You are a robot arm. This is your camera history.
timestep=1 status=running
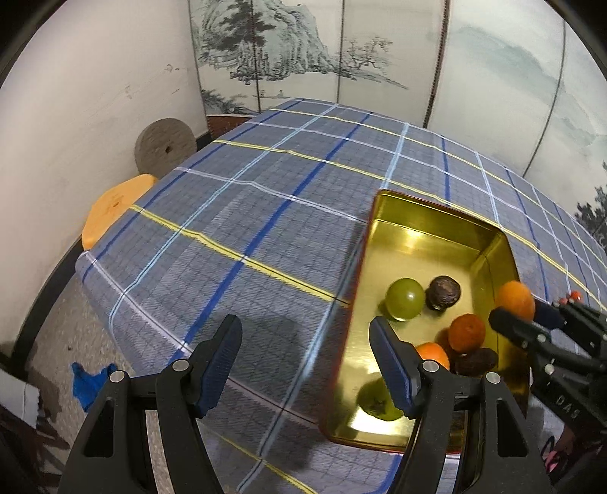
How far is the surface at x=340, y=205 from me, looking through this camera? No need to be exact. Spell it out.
twenty-nine centimetres
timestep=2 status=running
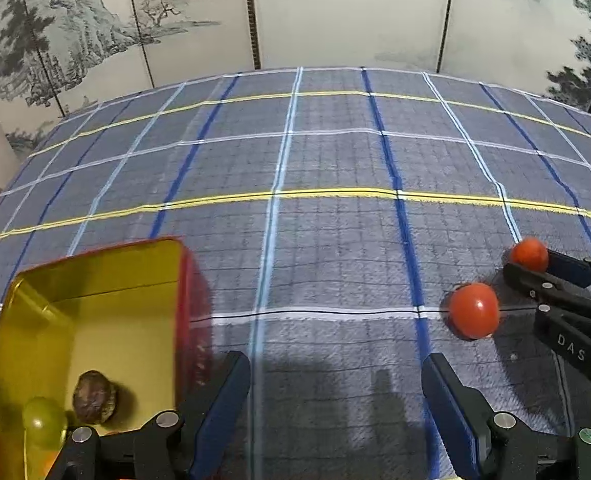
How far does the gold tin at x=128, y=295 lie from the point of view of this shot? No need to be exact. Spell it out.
twenty-one centimetres
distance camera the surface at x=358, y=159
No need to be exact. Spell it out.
twenty-nine centimetres
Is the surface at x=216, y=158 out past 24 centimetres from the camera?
yes
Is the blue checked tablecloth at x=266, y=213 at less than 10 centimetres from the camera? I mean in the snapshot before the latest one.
no
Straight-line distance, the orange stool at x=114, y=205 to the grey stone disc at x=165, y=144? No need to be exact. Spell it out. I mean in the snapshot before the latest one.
eighty-nine centimetres
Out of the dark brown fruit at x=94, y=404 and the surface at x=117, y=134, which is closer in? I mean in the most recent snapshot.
the dark brown fruit at x=94, y=404
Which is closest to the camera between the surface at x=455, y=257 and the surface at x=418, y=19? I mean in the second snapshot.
the surface at x=455, y=257
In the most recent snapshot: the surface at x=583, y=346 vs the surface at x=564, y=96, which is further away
the surface at x=564, y=96
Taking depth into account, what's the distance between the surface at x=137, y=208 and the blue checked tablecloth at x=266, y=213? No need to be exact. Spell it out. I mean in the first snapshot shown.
twenty-two centimetres
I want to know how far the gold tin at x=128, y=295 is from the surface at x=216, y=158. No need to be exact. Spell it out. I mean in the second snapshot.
seventeen centimetres
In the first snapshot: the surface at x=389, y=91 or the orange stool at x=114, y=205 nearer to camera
the orange stool at x=114, y=205
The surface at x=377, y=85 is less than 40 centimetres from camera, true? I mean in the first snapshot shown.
no
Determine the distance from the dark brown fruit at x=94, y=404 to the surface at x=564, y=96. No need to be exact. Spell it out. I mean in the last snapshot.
one hundred eleven centimetres
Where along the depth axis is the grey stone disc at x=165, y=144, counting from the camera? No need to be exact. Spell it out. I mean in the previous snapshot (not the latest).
one hundred eighteen centimetres
